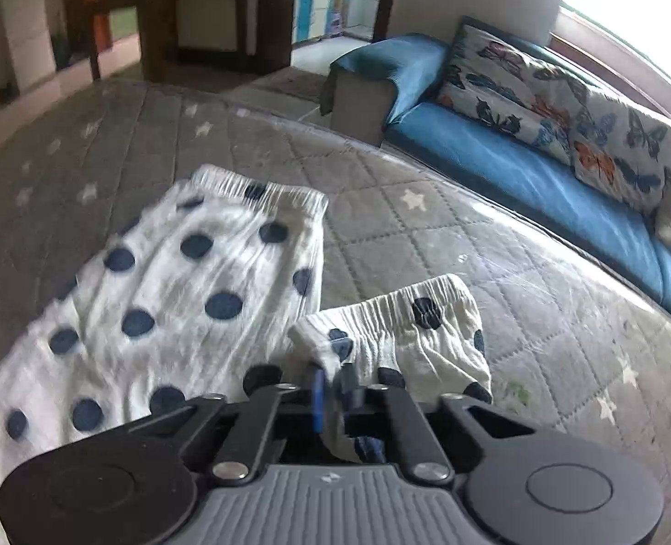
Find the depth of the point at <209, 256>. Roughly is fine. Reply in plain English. The range from the camera to the point at <209, 256> is 0.21 m.
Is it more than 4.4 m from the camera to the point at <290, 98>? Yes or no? No.
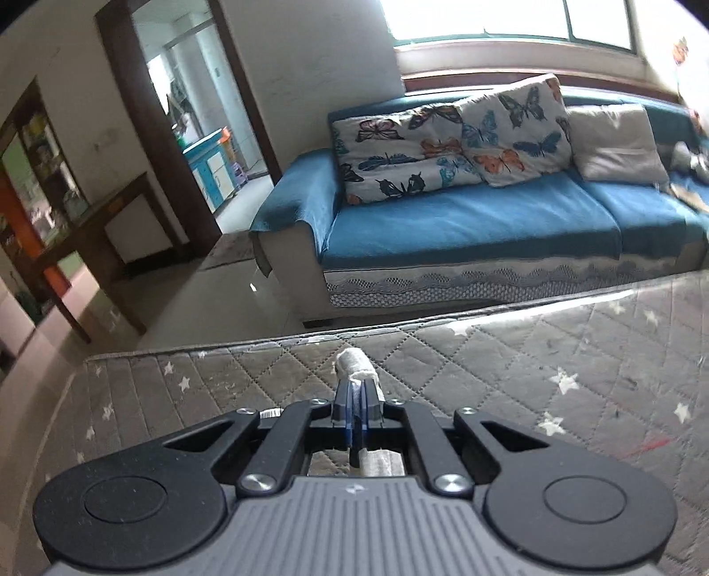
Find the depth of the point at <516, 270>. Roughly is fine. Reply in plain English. The range from the camera to the point at <516, 270> is 1.00 m.
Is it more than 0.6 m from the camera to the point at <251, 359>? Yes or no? No.
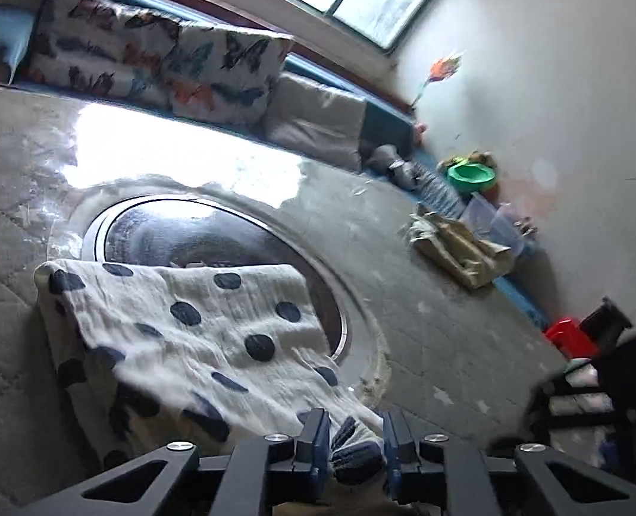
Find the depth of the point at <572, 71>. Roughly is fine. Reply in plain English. The range from the camera to the point at <572, 71> is 2.13 m.
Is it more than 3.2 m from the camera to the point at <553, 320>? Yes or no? No.
